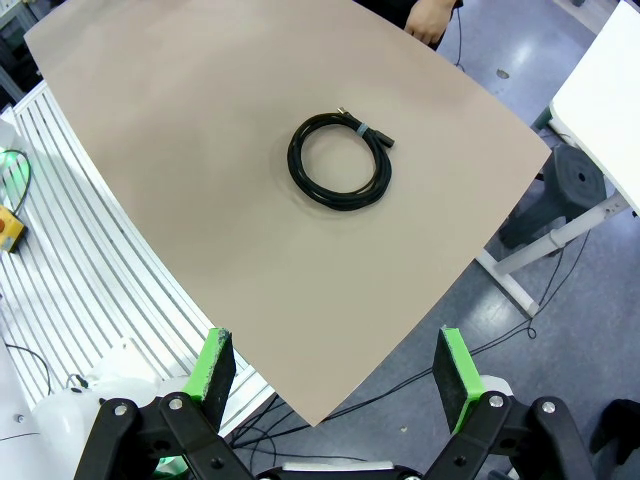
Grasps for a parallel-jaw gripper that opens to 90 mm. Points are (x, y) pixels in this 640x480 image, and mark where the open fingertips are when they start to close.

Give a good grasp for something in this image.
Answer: [[366, 167], [398, 172]]

